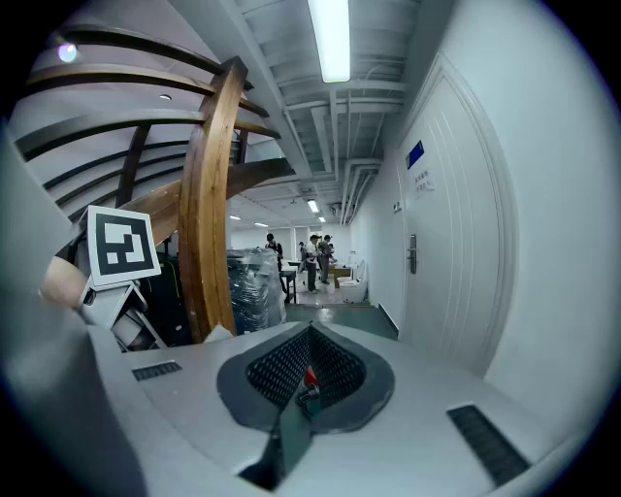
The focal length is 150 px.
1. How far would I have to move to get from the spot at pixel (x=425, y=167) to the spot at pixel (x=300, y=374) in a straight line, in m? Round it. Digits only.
1.3
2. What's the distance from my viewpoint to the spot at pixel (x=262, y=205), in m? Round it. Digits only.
4.1
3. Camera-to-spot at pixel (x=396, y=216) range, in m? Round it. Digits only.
1.5
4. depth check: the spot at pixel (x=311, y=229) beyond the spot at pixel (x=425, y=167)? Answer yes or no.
Yes
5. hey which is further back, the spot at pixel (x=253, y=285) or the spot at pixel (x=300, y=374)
spot at pixel (x=253, y=285)
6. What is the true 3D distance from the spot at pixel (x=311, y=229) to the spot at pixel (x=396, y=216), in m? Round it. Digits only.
3.4
